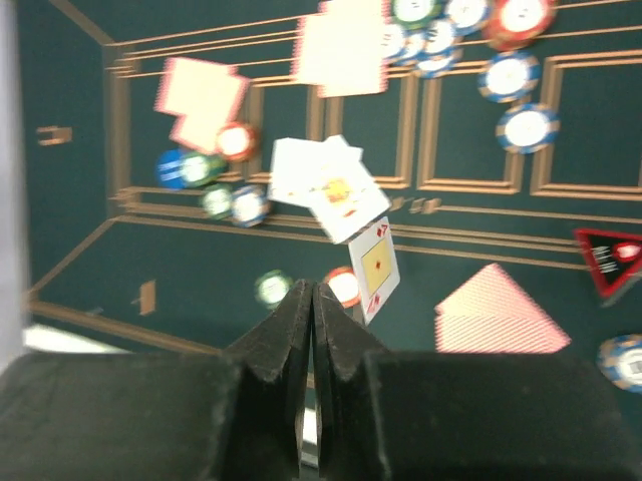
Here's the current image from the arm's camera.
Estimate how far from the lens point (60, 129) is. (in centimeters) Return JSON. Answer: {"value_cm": 54}
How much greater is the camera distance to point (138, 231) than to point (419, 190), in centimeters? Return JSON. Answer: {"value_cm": 15}
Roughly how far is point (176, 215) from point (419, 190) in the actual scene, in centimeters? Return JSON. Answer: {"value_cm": 29}
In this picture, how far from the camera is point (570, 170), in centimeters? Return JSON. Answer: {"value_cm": 31}
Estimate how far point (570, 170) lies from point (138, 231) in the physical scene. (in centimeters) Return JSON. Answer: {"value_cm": 47}
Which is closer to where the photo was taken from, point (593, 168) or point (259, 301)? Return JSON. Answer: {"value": "point (593, 168)"}
